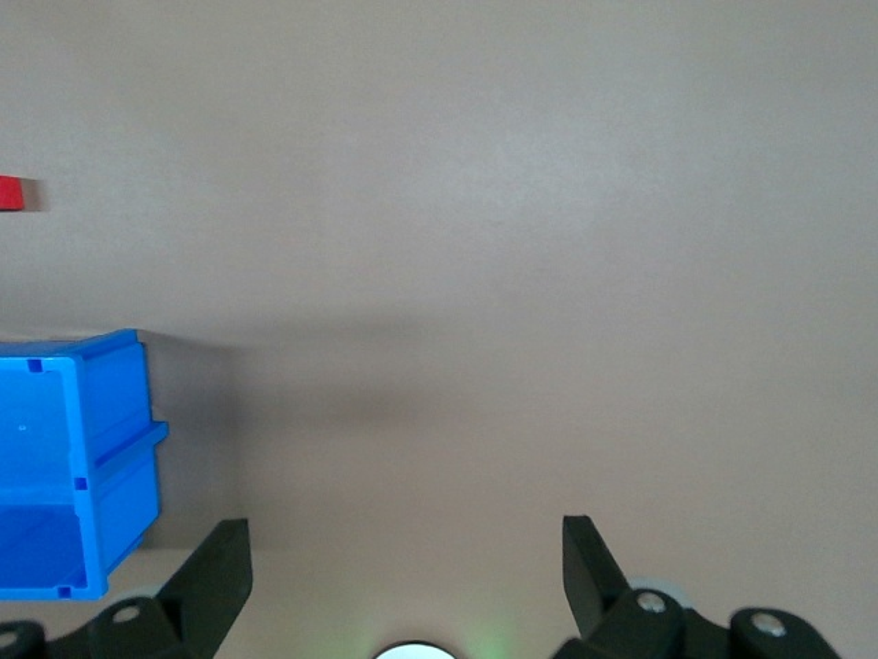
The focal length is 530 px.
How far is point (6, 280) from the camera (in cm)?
61.7
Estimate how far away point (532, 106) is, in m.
0.58
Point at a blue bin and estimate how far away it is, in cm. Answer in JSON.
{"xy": [80, 435], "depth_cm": 48.6}
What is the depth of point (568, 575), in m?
0.14
